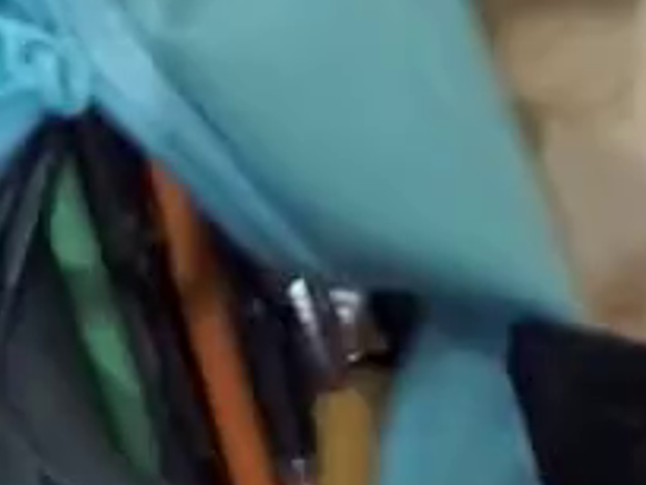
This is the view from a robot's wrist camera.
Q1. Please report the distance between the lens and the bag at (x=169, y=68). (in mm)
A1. 192 mm.

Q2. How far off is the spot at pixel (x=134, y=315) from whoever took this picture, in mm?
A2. 235 mm.

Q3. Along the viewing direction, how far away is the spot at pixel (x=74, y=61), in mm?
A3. 192 mm.

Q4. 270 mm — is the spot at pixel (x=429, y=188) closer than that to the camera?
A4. Yes.

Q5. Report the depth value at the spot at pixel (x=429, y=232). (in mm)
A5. 203 mm.

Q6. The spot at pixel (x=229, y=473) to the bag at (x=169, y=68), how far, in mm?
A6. 94 mm.

